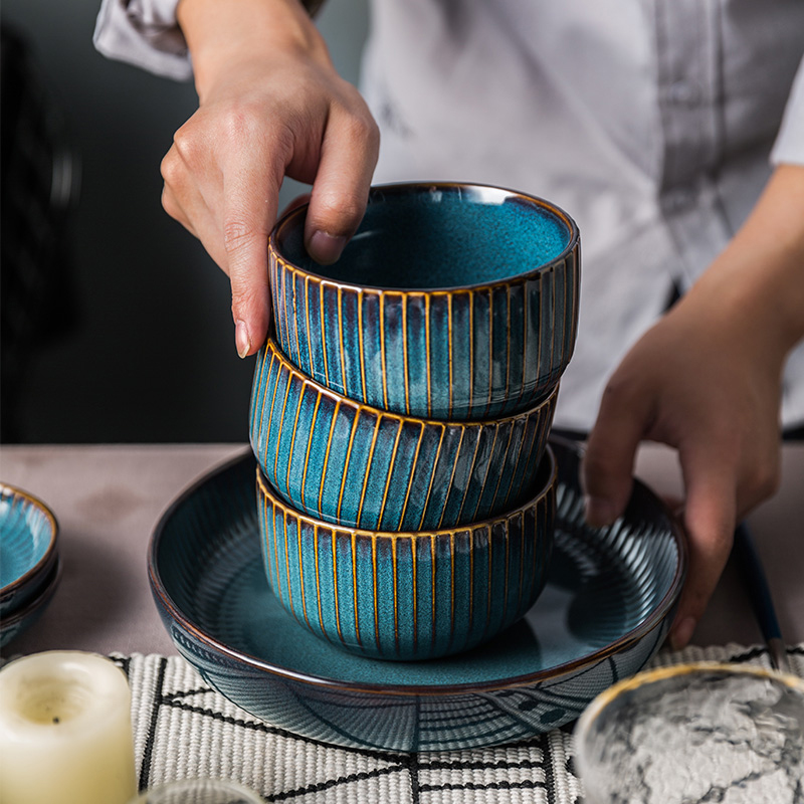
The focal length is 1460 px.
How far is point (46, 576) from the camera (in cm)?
62.3
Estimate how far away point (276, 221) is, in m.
0.586
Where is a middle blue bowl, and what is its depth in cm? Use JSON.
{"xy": [386, 455], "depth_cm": 53.9}
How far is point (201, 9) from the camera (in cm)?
73.5
